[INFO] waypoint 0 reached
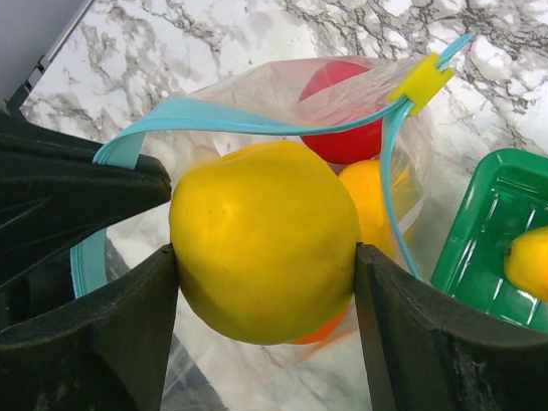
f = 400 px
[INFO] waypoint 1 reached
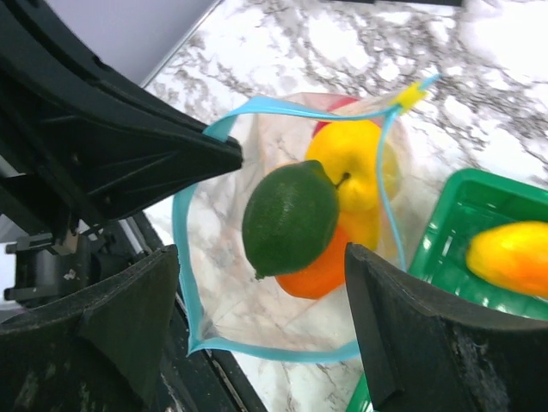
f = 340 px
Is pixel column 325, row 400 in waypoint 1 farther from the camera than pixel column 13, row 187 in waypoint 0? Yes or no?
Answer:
Yes.
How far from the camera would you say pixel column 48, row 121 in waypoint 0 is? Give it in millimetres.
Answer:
480
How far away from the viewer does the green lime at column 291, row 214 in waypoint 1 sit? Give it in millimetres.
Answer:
220
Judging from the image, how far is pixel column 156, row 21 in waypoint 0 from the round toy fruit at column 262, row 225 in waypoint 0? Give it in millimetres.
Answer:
385
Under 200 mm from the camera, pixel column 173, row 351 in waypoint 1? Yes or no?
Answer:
No.
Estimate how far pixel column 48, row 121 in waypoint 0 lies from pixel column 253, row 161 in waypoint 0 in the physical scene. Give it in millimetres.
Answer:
446
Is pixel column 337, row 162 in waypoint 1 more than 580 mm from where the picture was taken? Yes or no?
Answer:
No.
